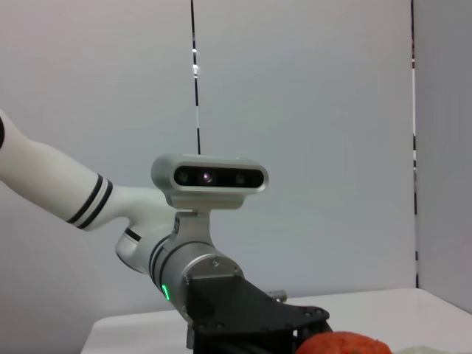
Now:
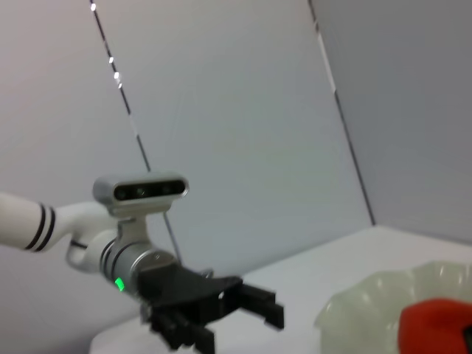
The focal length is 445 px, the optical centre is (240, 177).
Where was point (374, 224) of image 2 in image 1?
[418, 287]
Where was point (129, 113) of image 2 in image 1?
[196, 105]
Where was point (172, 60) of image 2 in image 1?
[253, 64]
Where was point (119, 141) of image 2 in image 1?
[179, 132]
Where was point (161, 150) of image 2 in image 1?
[218, 151]
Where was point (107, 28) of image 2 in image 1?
[198, 17]
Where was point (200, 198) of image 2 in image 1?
[243, 209]
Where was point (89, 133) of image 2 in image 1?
[152, 115]
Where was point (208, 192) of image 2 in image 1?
[253, 205]
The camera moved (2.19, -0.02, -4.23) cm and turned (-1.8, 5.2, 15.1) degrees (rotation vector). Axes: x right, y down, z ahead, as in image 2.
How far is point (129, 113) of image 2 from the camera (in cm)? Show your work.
In image 1: (196, 105)
Lens distortion: small
Without the rotation = (196, 105) rotated by (1.8, -5.2, -15.1) degrees = (135, 109)
Shift in x = 135 − 129 = 6 px, too small to triangulate
Depth ≈ 84.1 cm
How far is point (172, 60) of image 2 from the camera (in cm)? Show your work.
In image 1: (253, 64)
Lens distortion: small
Without the rotation = (253, 64) rotated by (1.8, -5.2, -15.1) degrees = (181, 54)
Shift in x = 181 − 172 = 9 px, too small to triangulate
Depth ≈ 85.4 cm
